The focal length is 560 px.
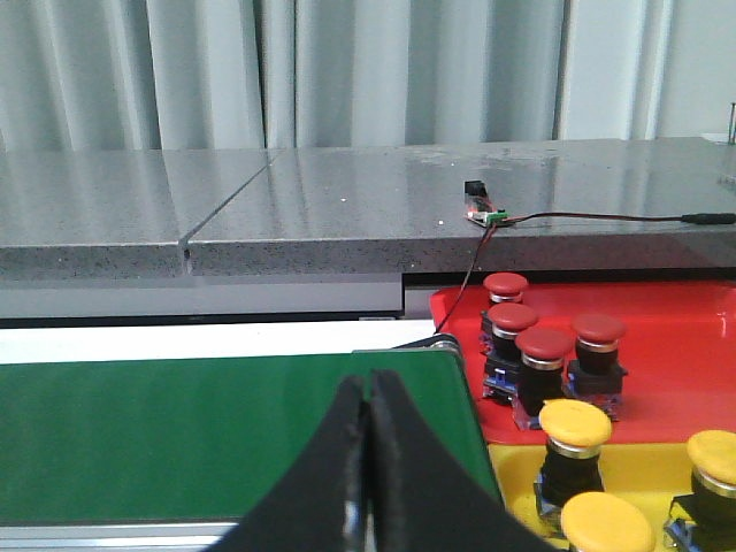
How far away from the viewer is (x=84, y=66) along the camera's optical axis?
1.148m

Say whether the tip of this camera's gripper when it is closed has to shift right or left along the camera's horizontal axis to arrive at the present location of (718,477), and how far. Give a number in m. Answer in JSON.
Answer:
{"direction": "right", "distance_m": 0.169}

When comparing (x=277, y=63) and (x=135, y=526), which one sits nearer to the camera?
(x=135, y=526)

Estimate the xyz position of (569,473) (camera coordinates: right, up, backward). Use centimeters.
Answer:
(11.4, -11.7, -31.6)

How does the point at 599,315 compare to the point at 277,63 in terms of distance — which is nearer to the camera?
the point at 599,315

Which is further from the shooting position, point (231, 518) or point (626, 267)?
point (626, 267)

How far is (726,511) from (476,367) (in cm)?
24.0

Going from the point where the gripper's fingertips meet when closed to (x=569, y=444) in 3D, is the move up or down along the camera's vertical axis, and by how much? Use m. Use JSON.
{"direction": "down", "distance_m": 0.065}

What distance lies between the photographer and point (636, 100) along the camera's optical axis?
1107 mm

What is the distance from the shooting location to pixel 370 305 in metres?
0.612

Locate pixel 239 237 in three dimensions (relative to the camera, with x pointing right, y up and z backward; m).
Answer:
(-0.128, 0.026, -0.583)

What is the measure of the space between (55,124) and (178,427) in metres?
1.118

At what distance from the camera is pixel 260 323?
2.011ft

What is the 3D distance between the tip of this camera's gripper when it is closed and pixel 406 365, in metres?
0.275

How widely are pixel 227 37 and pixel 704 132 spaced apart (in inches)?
37.48

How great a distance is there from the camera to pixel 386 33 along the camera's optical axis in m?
1.114

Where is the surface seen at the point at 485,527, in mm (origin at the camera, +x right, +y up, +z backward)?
(14, -30, -64)

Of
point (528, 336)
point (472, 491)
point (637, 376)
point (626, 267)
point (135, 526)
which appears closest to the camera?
point (472, 491)

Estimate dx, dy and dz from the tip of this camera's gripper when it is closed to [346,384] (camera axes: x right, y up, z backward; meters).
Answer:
(-0.006, 0.009, 0.009)

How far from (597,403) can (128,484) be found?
32.1 cm

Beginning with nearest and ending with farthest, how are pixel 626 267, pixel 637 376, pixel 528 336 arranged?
pixel 528 336 → pixel 637 376 → pixel 626 267

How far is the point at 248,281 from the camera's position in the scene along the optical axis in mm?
596

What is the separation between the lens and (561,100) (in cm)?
113.7

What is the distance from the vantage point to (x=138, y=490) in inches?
11.28

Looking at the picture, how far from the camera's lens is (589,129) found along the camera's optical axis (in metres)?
1.136

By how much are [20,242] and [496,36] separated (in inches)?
35.42

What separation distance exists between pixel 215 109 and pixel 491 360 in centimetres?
90.2
